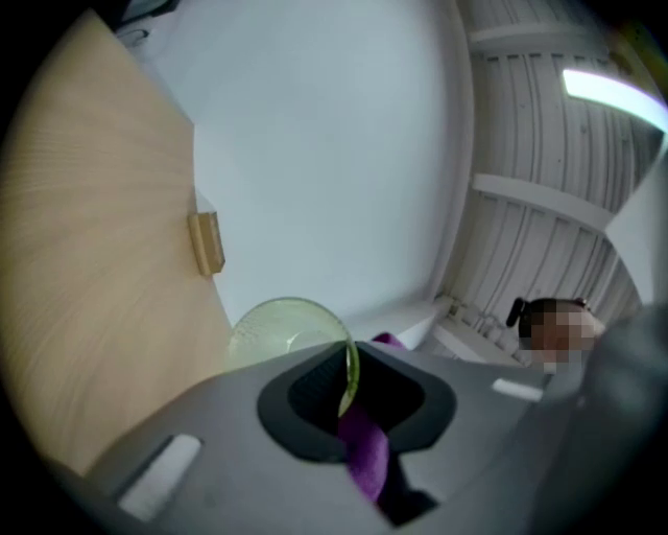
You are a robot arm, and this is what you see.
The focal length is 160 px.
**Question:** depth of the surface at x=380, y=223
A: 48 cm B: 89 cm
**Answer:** B

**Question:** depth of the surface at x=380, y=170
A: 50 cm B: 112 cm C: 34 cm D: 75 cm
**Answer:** D

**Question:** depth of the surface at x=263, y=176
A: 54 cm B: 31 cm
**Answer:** A

